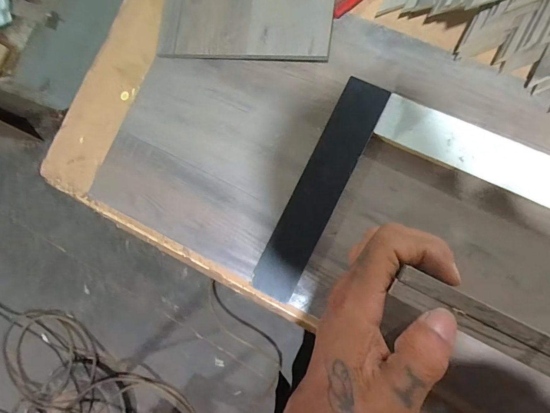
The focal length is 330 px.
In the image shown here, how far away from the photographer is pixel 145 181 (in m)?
0.450

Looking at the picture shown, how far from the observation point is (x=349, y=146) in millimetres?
400

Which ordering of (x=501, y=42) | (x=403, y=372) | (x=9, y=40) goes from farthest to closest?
(x=9, y=40), (x=501, y=42), (x=403, y=372)

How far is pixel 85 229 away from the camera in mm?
1322

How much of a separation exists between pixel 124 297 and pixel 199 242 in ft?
3.472

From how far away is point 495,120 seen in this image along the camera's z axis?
1.279 feet

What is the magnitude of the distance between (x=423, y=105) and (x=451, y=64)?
7.0 centimetres

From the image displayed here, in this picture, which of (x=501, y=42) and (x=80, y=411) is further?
(x=80, y=411)

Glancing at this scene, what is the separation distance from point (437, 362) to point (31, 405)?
1.735 m

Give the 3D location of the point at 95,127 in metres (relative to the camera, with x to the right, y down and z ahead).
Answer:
(-0.254, -0.112, 0.468)

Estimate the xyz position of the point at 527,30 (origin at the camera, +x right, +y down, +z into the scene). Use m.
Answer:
(0.279, -0.193, 0.365)

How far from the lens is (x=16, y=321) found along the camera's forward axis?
1292 mm

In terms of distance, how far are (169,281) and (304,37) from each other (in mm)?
1127

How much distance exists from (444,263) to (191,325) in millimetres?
1258

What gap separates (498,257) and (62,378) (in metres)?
1.511

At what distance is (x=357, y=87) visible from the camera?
40.4 centimetres

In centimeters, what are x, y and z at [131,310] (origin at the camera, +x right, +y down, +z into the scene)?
(-56.9, 41.0, 130.9)

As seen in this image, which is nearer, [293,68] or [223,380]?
[293,68]

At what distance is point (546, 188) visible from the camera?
368mm

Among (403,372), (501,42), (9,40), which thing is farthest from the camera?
(9,40)

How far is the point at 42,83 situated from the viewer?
1223mm

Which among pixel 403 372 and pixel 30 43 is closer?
pixel 403 372

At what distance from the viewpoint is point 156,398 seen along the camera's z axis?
1290 mm
